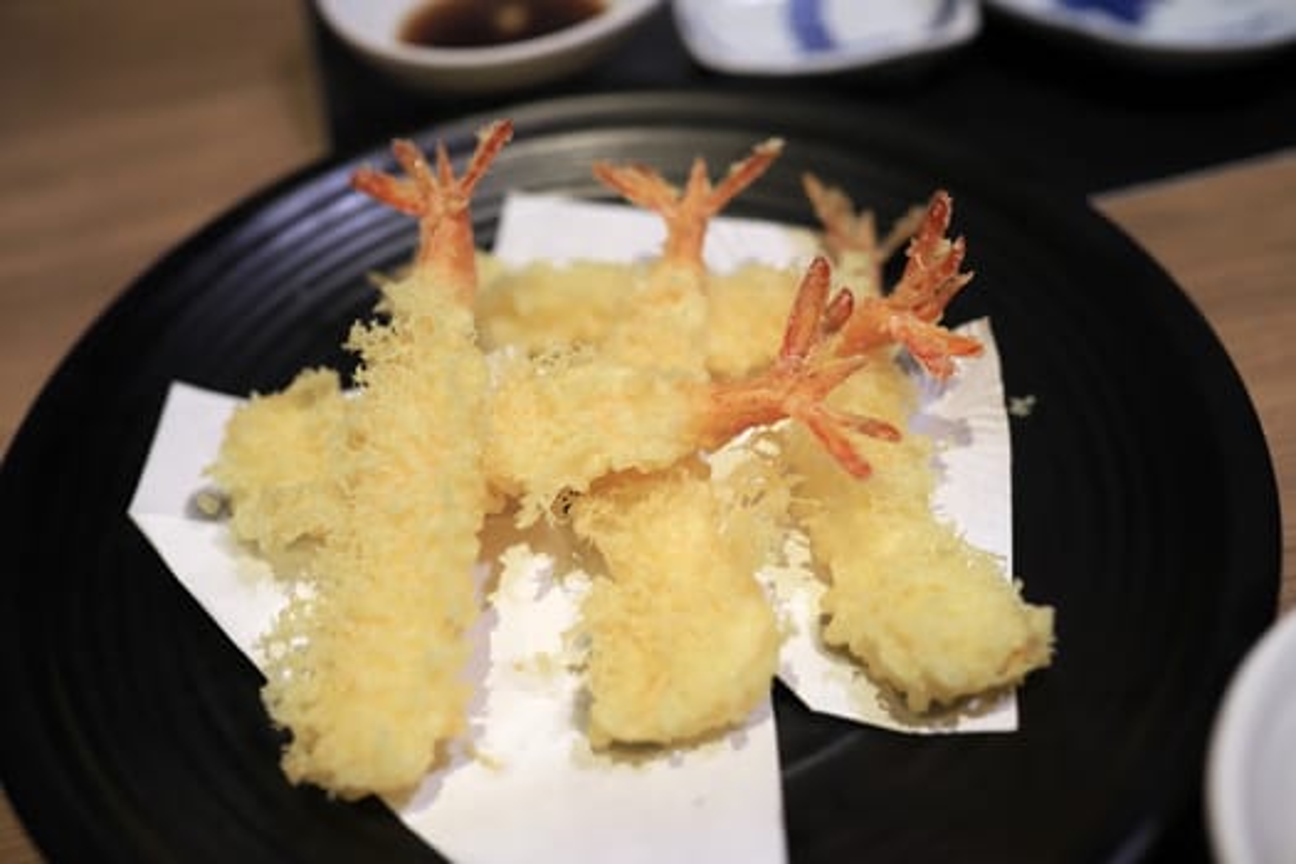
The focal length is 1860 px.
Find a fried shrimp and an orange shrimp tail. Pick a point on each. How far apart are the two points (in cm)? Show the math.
Fried shrimp: at (388, 514), depth ≈ 36.1 cm
Orange shrimp tail: at (801, 381), depth ≈ 36.2 cm
Difference in the image plane ≈ 8.4 cm
Depth difference = 36.2 − 36.1 = 0.1 cm
Straight-line distance = √(difference in the image plane² + depth difference²) = √(8.4² + 0.1²) = 8.4 cm
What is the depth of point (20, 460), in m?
0.396
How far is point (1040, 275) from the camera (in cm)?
41.1
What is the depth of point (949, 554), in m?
0.355
